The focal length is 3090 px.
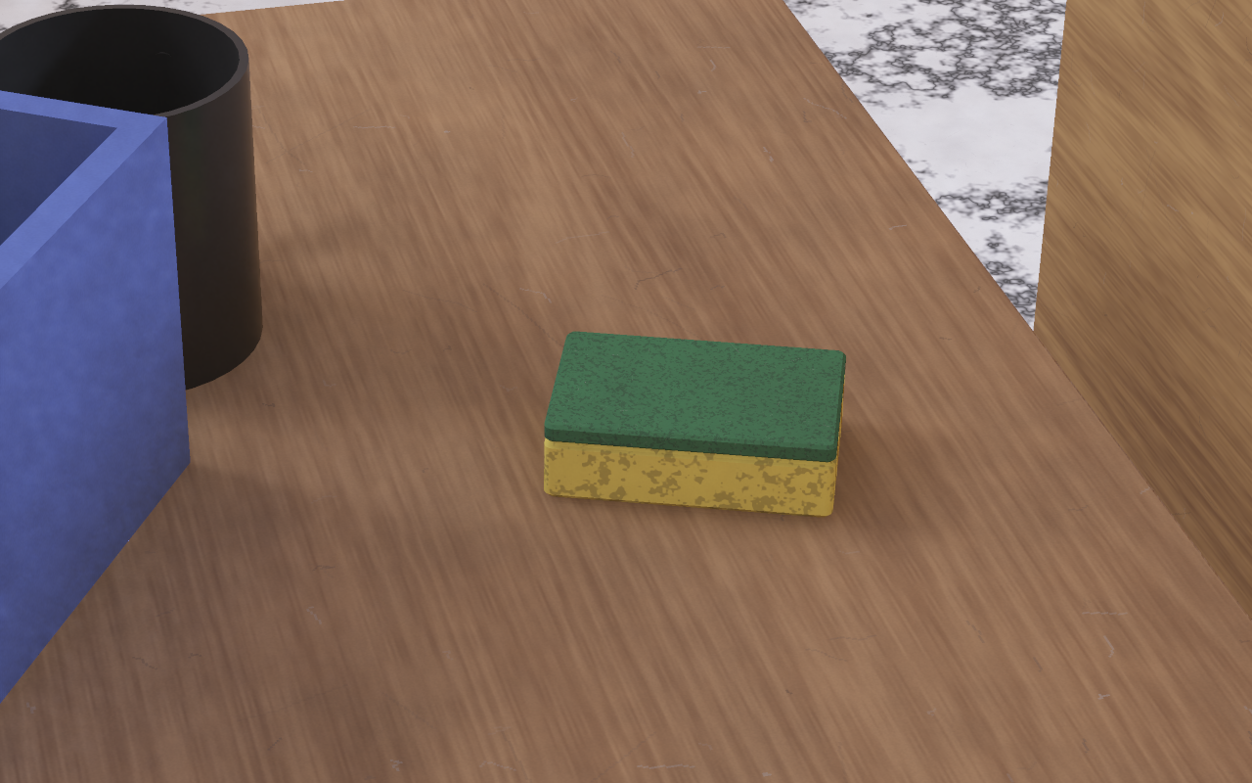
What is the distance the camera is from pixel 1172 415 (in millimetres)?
1310

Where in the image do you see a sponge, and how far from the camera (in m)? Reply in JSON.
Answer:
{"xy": [695, 424], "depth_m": 0.938}

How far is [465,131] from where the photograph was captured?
1159 millimetres

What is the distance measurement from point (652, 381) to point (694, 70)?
0.276 metres

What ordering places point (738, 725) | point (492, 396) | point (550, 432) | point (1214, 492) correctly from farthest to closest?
point (1214, 492)
point (492, 396)
point (550, 432)
point (738, 725)

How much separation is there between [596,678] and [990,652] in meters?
0.114

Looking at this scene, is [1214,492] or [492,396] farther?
[1214,492]

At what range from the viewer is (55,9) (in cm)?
270.4

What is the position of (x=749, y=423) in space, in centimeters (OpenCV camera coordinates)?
(3.8, 1.0, 93.9)

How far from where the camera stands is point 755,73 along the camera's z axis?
47.42 inches

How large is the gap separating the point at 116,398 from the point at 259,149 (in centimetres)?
26.0

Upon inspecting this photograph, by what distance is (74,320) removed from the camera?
863mm

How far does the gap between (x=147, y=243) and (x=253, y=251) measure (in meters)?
0.107

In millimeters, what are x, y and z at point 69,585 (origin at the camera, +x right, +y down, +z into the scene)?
(-160, 56, 891)

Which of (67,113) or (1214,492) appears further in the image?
(1214,492)

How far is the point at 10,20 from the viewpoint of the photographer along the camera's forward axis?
268.4 centimetres

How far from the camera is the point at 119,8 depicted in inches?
39.90

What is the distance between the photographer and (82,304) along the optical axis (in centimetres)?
86.7
